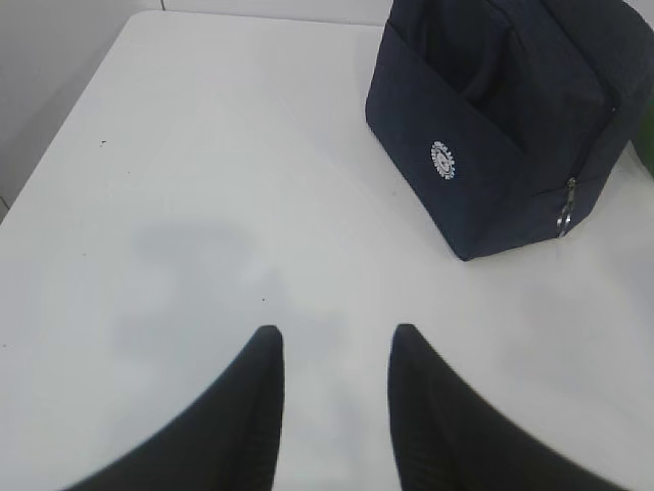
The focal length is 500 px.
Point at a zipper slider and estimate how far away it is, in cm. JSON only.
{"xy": [564, 220], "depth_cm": 35.7}
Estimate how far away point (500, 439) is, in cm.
7.3
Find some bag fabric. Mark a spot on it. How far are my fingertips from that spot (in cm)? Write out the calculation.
Where the fingertips would meet: pixel (336, 361), depth ≈ 12.0 cm
Bag fabric: pixel (505, 104), depth ≈ 30.5 cm
Ahead = object depth - fingertip depth = 30.5 - 12.0 = 18.5 cm
Right of the fingertips ≈ 10.5 cm
Down from the fingertips ≈ -10.7 cm
Total distance = √(ahead² + right² + down²) = √(18.5² + 10.5² + (-10.7)²) = 23.8 cm
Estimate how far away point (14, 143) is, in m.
0.674
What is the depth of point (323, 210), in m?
0.392
